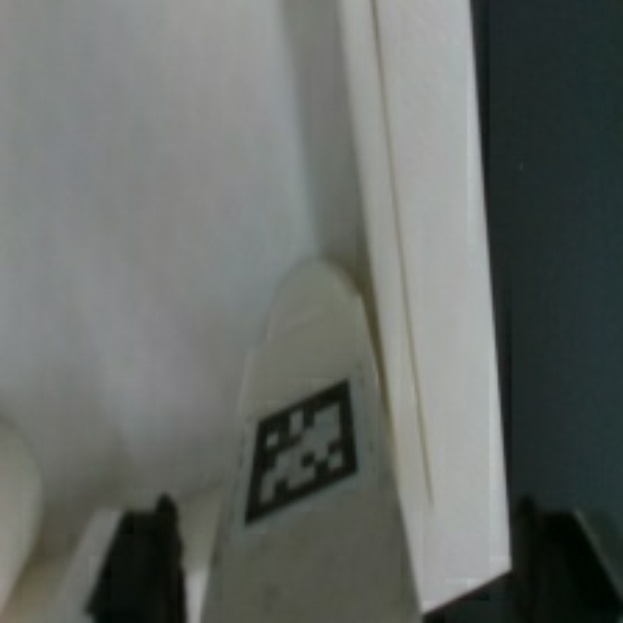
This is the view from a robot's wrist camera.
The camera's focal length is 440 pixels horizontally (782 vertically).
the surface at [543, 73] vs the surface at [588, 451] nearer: the surface at [543, 73]
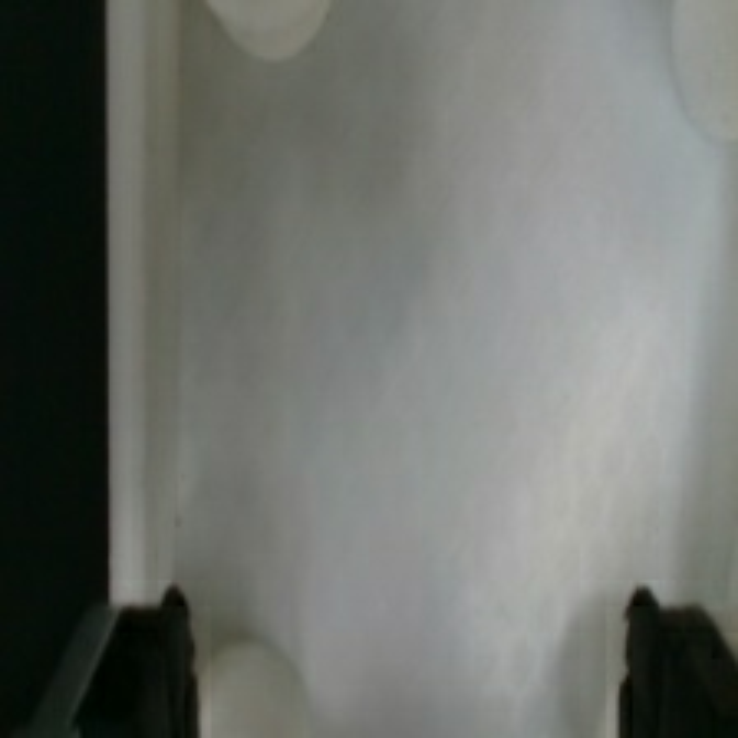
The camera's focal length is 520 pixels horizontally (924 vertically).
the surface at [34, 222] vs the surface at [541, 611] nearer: the surface at [34, 222]
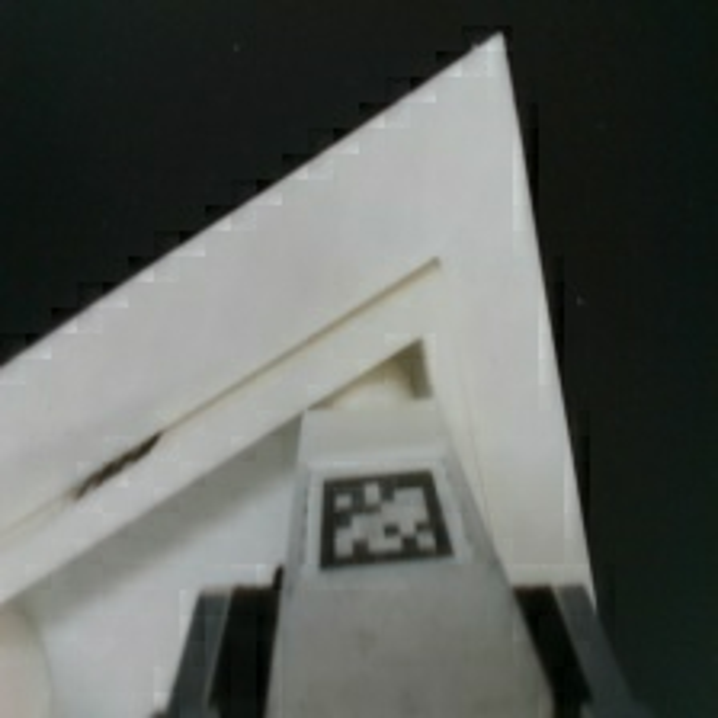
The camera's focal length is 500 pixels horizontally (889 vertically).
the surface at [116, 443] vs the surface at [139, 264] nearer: the surface at [116, 443]
